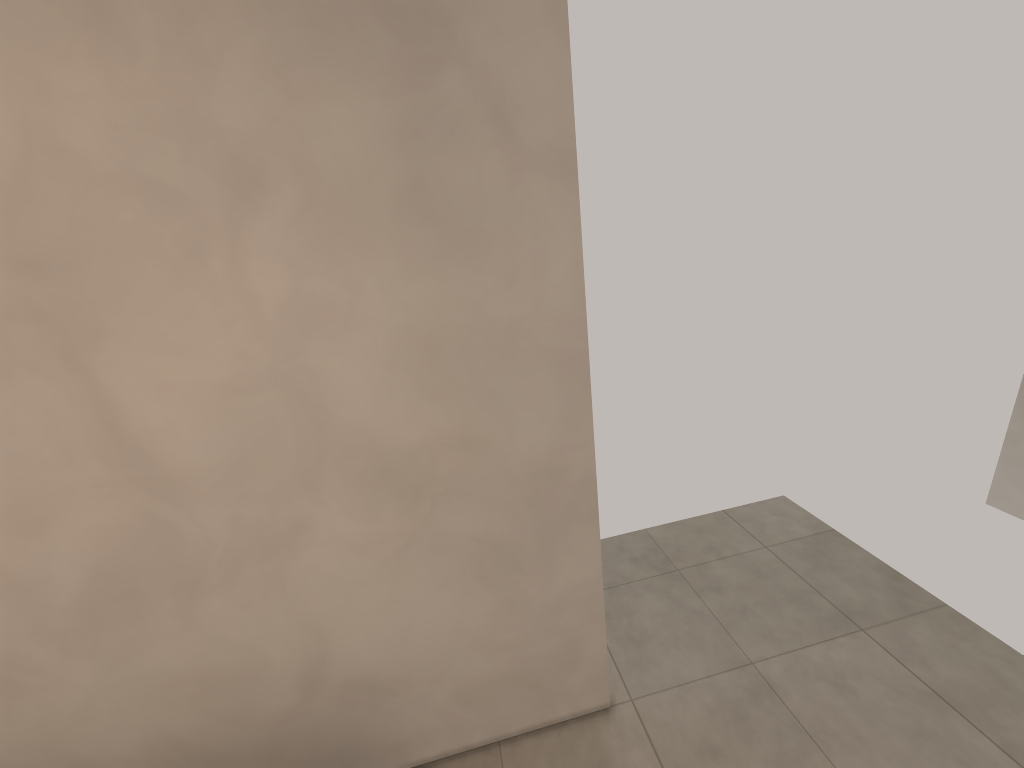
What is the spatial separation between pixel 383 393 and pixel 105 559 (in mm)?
932

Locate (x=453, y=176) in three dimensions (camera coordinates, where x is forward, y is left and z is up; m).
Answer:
(1.052, 0.152, 0.540)

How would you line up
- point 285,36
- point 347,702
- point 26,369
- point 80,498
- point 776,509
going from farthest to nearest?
point 776,509
point 347,702
point 80,498
point 26,369
point 285,36

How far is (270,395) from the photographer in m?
1.124

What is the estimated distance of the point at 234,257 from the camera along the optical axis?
1012 millimetres

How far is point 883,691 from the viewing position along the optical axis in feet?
5.591

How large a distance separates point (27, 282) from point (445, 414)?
40.54 inches

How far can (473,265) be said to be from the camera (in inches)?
44.34

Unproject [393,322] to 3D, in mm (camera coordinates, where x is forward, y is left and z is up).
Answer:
(1130, 331, 172)

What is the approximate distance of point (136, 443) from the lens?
1.094m

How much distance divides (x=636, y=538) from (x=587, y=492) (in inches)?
62.14

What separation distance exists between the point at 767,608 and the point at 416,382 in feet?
7.285

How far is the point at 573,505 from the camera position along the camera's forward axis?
142.6 cm

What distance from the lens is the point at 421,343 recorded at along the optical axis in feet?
3.810

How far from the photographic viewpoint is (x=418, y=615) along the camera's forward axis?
1.436m

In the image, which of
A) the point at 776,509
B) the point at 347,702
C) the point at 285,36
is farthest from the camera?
the point at 776,509

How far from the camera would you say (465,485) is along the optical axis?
4.335ft

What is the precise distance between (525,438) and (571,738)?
136.0 cm

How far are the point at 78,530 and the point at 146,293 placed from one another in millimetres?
717

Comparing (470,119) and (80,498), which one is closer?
(470,119)

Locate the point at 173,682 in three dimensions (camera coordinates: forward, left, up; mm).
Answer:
(1327, 1111, -979)

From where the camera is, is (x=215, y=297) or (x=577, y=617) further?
(x=577, y=617)

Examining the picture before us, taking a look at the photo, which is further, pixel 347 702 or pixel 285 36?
pixel 347 702
